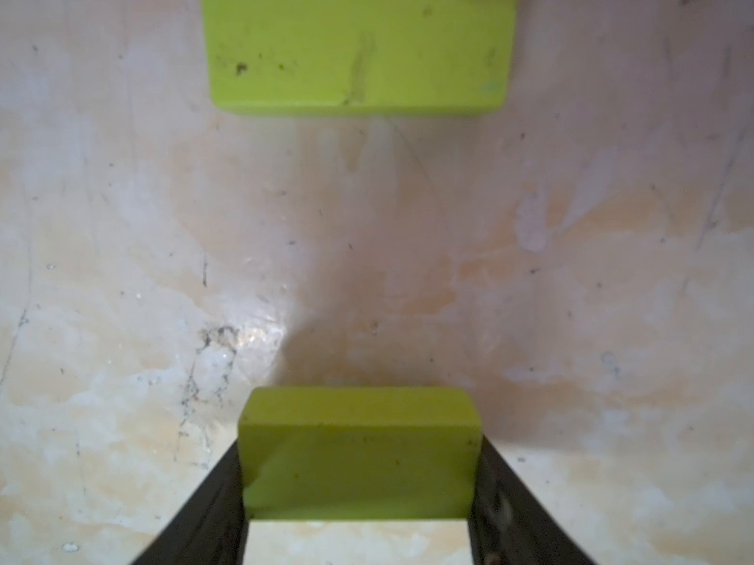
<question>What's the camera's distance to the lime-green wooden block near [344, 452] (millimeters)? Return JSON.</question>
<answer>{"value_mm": 80}</answer>
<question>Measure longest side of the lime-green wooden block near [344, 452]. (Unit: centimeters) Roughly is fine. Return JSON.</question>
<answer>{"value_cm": 6}</answer>
